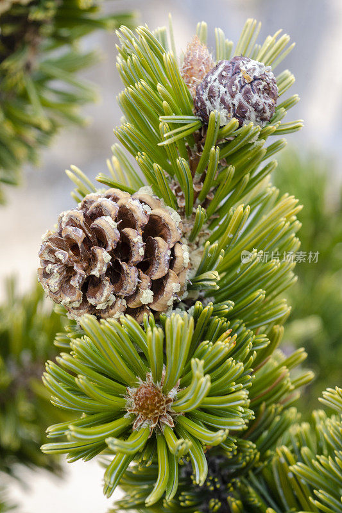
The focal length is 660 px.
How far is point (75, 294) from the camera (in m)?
0.204
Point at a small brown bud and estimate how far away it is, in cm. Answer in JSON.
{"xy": [196, 64], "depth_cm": 23.3}
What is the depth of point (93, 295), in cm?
20.4
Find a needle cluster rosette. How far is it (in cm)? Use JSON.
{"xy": [152, 392], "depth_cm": 19.9}
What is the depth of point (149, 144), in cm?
22.6
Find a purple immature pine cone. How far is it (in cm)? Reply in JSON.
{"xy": [238, 92], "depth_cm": 21.2}
